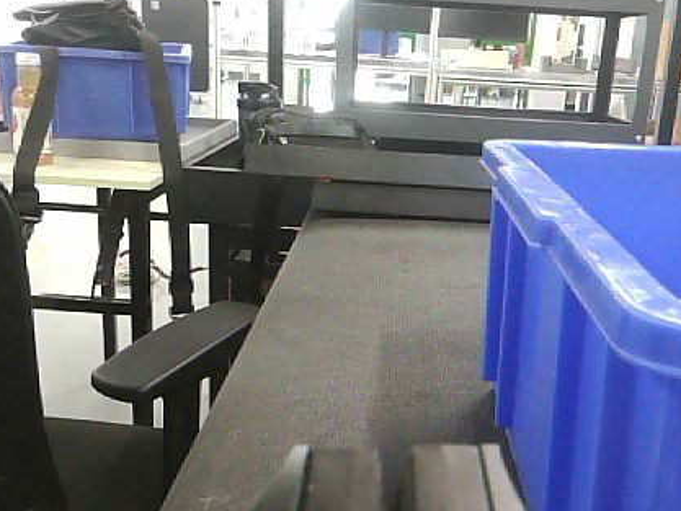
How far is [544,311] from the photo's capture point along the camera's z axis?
1.175ft

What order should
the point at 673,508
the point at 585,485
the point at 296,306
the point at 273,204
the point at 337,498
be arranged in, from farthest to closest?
the point at 273,204 > the point at 296,306 > the point at 585,485 > the point at 673,508 > the point at 337,498

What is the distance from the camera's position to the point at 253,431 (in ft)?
1.68

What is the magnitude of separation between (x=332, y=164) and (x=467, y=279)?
31.3 centimetres

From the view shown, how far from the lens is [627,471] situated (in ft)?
0.83

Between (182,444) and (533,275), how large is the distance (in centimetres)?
68.7

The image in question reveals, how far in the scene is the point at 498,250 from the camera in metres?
0.52

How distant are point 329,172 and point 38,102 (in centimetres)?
61.0

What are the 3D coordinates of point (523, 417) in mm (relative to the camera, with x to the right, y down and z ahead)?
(98, 87, 429)

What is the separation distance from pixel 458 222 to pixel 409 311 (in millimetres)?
336

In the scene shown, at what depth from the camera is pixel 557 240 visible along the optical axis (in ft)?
0.98

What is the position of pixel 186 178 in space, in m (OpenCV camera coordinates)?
(-0.272, -0.136, 1.457)

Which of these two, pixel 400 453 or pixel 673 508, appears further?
pixel 400 453

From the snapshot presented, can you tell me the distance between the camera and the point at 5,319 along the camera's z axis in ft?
2.34

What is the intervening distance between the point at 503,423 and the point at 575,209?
19.5cm

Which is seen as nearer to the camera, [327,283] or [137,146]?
[327,283]

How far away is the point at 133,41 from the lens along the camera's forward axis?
1.45 m

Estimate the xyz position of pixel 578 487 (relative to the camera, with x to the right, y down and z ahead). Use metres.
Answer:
(0.089, 0.087, 0.299)

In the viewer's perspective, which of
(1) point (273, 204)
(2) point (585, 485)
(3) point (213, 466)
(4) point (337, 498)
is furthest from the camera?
(1) point (273, 204)

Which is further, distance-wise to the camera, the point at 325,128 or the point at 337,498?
the point at 325,128

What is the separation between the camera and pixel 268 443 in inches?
19.52

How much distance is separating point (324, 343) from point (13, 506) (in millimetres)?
367

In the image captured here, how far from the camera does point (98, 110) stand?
1.50 m
